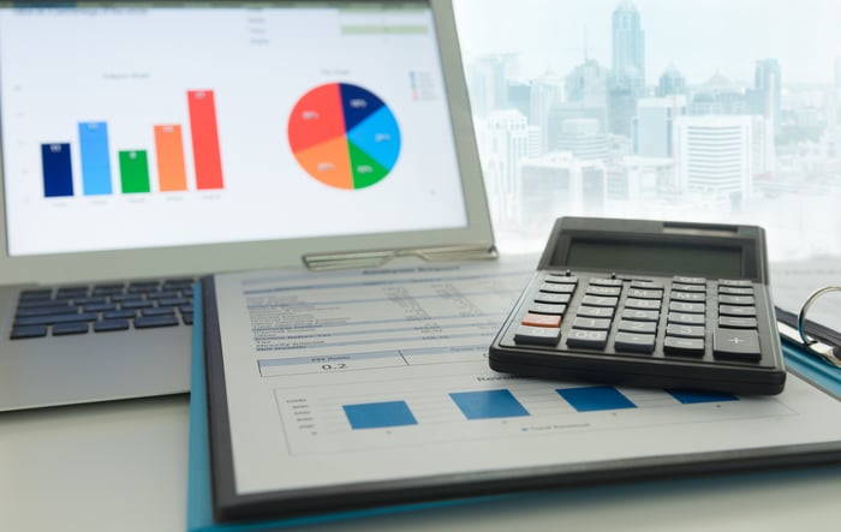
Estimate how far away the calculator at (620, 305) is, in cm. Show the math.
Opposite edges: (489, 346), (785, 368)
True span ≈ 16.7 cm
Span in pixels = sqrt((785 - 489)^2 + (368 - 346)^2) = 297 px
Focal length ≈ 850 px
Distance = focal length * true span / span in pixels = 850 * 16.7 / 297 = 47.8 cm
